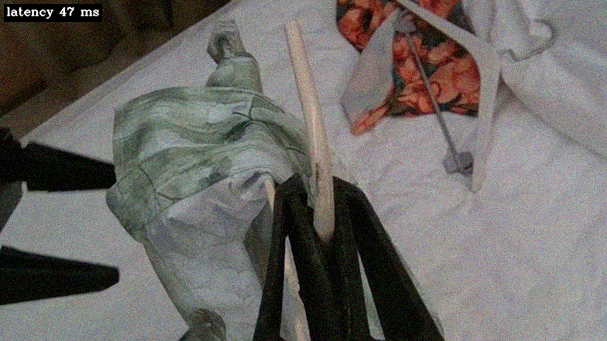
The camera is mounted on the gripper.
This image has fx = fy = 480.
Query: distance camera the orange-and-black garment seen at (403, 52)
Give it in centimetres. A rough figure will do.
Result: 97 cm.
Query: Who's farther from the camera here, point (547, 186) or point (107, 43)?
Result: Point (107, 43).
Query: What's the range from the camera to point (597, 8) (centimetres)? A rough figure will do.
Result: 78 cm.
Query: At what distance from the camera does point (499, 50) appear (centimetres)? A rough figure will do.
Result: 90 cm.
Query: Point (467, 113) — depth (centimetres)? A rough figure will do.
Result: 93 cm.
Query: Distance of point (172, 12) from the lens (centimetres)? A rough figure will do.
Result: 191 cm.
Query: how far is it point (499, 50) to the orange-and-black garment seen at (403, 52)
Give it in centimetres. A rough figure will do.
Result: 17 cm.
